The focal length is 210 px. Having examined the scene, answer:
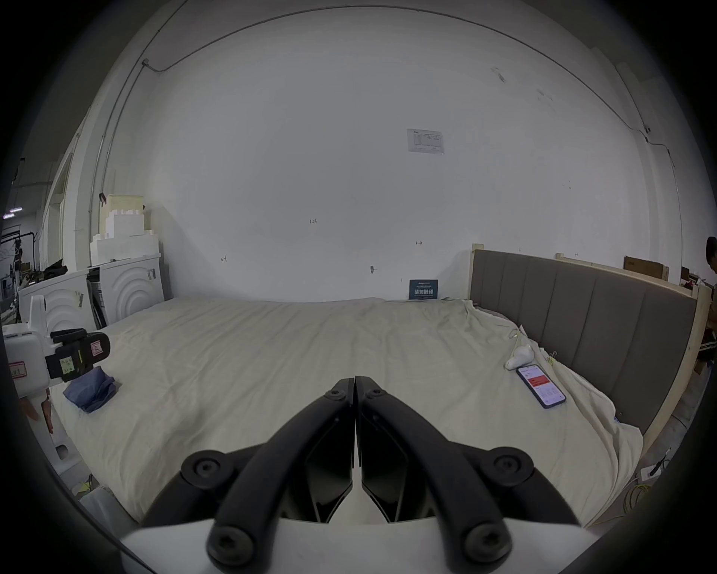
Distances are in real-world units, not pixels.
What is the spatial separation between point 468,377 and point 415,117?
1369 mm

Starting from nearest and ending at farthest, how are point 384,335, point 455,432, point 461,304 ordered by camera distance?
point 455,432 → point 384,335 → point 461,304

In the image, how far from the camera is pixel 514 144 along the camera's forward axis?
979mm

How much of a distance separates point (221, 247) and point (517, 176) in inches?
80.55

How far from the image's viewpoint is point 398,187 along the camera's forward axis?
43.51 inches

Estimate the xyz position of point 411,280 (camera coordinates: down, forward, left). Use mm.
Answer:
(-43, 1213, -306)

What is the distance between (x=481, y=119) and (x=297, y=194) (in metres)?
1.32

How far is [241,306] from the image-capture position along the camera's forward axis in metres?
1.06

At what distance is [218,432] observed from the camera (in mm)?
289

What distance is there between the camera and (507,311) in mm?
729

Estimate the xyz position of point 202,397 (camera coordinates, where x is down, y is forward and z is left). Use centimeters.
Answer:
(26.0, 36.8, 37.0)

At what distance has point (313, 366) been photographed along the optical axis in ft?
1.80

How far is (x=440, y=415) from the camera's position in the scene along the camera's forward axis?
35.9 cm

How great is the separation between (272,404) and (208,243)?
129.5 cm

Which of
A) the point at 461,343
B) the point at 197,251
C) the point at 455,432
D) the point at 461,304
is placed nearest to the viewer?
the point at 455,432

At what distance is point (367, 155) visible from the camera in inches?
42.08

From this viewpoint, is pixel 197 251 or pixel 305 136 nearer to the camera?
pixel 305 136

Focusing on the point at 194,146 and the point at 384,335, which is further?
the point at 194,146

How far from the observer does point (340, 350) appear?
0.63 meters

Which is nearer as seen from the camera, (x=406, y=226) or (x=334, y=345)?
(x=334, y=345)

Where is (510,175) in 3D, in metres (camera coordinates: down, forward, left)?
(-0.740, 1.038, -0.998)

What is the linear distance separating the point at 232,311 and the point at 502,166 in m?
1.84

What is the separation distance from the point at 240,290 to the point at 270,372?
3.123 ft
